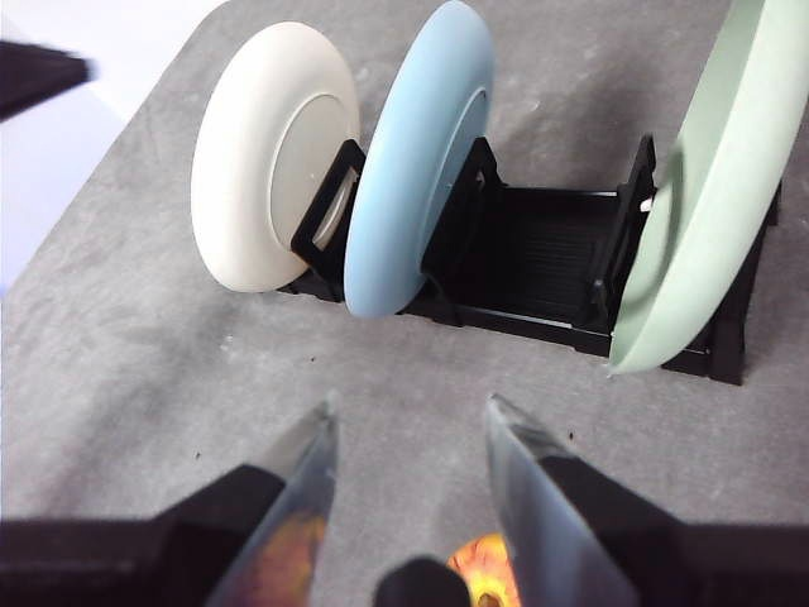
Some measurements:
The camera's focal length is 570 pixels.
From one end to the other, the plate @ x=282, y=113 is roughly 18.5 centimeters.
